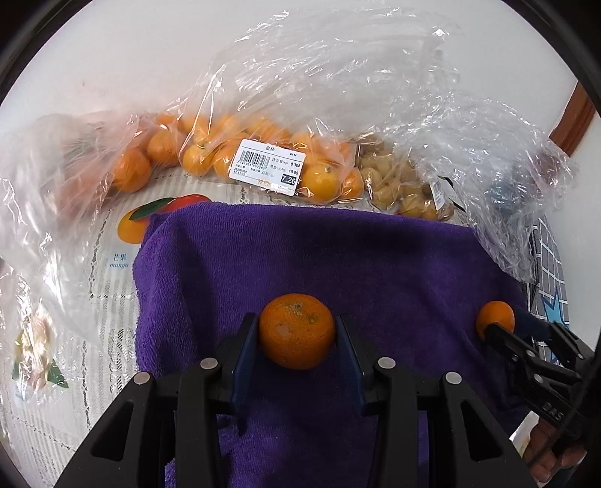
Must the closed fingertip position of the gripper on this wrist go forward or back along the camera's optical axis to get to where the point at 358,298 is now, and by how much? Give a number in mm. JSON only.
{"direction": "forward", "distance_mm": 26}

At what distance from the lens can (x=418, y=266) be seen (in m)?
0.181

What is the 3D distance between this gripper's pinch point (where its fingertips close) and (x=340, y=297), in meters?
0.040

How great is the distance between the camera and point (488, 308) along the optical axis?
0.150 m

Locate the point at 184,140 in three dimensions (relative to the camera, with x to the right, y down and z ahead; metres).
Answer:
(-0.102, -0.108, 0.170)

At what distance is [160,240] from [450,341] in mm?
223

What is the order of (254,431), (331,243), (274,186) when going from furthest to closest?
(274,186) → (331,243) → (254,431)

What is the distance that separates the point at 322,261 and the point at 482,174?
0.212 meters

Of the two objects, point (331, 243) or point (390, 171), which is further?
point (390, 171)

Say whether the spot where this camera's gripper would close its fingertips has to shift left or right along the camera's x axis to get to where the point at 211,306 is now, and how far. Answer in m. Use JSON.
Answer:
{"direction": "left", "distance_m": 0.050}

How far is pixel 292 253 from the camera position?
151 millimetres

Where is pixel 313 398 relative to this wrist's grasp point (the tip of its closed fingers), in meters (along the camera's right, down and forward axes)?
(0.010, 0.046, -0.013)

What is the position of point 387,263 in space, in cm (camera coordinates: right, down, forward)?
(7.2, 0.2, 17.4)

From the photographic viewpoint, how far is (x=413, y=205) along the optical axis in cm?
19.6

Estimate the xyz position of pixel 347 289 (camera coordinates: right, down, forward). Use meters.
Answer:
(0.035, 0.020, 0.158)

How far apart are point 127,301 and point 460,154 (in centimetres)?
31.8

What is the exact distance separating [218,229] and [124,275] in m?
0.081

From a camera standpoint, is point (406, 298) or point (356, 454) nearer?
point (356, 454)

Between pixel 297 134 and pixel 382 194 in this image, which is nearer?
pixel 297 134

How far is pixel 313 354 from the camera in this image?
0.104 meters

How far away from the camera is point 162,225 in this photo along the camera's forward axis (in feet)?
0.388

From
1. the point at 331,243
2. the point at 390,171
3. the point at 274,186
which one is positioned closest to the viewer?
the point at 331,243

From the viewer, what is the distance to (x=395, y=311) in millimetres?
157

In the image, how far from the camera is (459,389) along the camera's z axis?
0.055 meters

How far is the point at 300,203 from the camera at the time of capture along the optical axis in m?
0.187

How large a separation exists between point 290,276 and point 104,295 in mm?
136

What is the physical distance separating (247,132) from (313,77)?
8.2 cm
